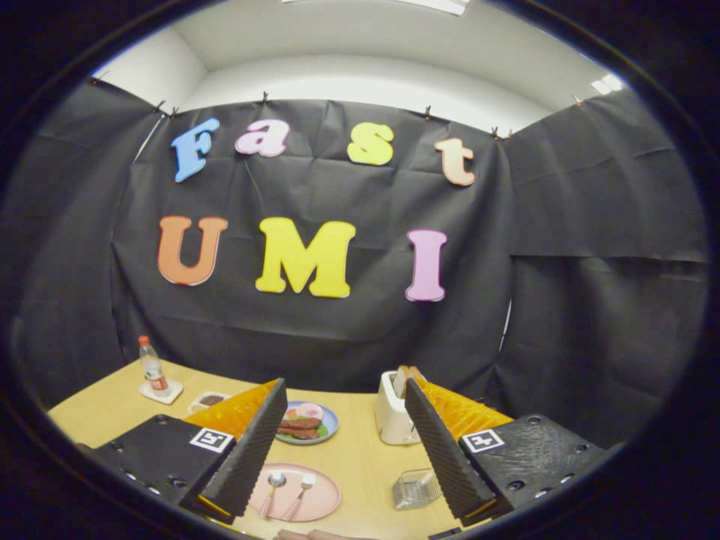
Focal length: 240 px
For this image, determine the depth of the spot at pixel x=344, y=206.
approx. 34.3 in

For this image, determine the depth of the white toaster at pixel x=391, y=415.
approx. 17.5 in

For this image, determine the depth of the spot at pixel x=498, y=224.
approx. 36.7 in

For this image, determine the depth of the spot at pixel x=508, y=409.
approx. 27.5 in

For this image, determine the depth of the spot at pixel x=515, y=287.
approx. 35.1 in

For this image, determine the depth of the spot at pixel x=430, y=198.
approx. 36.4 in

